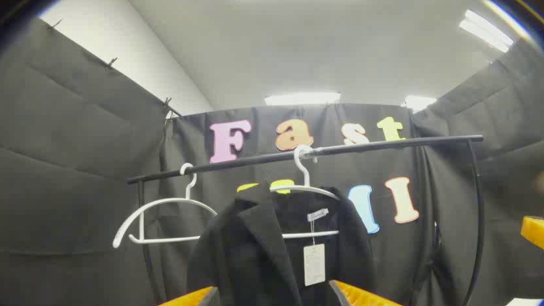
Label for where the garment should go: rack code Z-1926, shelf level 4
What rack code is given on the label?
Z-1926
Which sits closer to the camera, the surface at (338, 79) or the black rail near (378, 145), in this frame?
black rail near (378, 145)
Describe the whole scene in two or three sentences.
A black garment with a white tag hangs from a white hanger on a dark clothes rail, next to an empty white hanger. Dark fabric surrounds the area, with colourful letters on the back, and there are bright lights on the ceiling. Orange-yellow gripper parts show at the edge of the view.
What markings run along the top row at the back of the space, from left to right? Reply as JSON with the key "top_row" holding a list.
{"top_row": ["F", "a", "s", "t"]}
I need to know which of the surface at (313, 71) and the surface at (182, 128) is farther from the camera.
surface at (313, 71)
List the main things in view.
Clothes rail, two hangers, black garment, tag, letters, dark curtains, ceiling lights
Give the depth of the surface at (391, 273) relative to the camera. Answer in cm. Digits only.
78
Is the camera closer to the surface at (223, 144) than to the surface at (266, 67)? (yes/no)
yes
